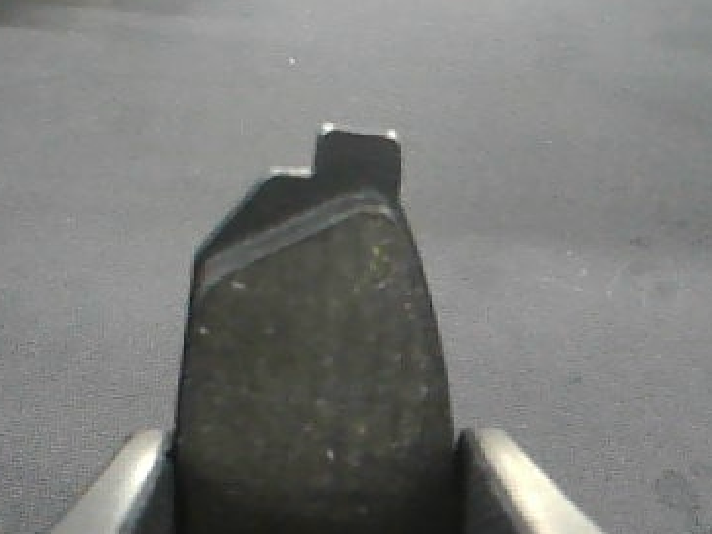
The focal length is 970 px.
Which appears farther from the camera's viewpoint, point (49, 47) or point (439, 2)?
point (439, 2)

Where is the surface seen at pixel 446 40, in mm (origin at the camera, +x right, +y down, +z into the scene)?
(85, -215, 918)

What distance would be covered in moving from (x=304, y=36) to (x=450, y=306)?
1.390 feet

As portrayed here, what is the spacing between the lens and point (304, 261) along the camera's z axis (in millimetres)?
136

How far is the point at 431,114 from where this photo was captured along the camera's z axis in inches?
31.27

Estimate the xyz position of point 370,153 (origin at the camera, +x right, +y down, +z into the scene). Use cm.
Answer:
(0.2, -1.7, 14.8)

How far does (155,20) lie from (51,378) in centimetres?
56.2

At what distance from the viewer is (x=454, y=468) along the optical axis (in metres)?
0.10

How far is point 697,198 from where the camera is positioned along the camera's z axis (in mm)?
698

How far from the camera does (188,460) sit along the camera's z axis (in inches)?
3.59

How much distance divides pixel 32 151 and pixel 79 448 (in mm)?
358

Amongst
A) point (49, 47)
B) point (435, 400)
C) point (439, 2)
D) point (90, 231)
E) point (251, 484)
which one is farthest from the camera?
point (439, 2)

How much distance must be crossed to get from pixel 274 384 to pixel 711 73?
2.830ft

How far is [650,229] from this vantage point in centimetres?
66.3

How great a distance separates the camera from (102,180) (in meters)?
0.69

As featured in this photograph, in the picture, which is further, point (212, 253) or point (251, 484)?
point (212, 253)

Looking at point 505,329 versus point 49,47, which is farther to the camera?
point 49,47

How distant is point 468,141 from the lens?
75.7 centimetres

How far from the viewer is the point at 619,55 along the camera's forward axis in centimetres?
89.8

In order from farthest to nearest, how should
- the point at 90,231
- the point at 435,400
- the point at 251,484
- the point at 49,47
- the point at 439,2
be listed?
1. the point at 439,2
2. the point at 49,47
3. the point at 90,231
4. the point at 435,400
5. the point at 251,484

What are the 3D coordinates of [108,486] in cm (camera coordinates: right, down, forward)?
(-2.5, 2.2, 9.8)

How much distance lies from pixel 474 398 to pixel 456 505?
39.2cm

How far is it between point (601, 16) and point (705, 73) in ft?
0.47
